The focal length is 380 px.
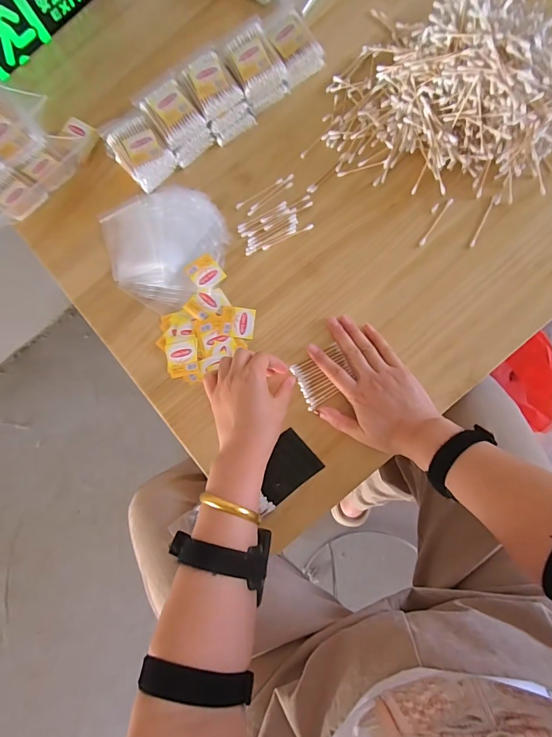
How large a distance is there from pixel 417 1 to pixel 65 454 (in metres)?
1.147

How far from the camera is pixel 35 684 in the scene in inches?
36.65

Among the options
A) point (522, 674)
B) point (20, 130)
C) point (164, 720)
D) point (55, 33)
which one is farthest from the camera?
point (55, 33)

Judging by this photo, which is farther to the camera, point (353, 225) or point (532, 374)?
point (532, 374)

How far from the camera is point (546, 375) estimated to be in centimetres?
63.1

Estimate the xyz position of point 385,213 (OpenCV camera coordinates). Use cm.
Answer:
(14.0, -19.8, 48.7)

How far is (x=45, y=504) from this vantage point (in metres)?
0.996

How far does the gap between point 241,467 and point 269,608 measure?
176 millimetres

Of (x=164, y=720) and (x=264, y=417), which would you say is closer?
(x=164, y=720)

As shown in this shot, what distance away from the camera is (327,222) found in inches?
19.52

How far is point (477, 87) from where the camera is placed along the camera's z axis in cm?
41.0

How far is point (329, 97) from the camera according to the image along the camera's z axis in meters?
0.508

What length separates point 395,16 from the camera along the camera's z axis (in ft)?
1.660

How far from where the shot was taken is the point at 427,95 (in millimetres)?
447

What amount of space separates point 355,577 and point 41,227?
0.944 metres

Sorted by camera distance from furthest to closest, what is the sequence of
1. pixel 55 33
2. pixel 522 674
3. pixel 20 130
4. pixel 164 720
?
pixel 55 33 → pixel 20 130 → pixel 522 674 → pixel 164 720

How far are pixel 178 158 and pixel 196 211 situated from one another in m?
0.071

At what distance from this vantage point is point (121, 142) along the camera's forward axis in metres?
0.481

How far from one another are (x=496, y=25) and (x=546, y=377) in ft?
1.606

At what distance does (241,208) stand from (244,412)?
278 mm

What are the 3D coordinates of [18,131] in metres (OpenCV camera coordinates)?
(-0.296, -0.272, 0.438)

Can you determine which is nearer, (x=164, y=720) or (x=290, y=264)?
(x=164, y=720)

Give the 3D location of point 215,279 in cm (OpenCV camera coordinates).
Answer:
(-7.9, -11.6, 50.0)
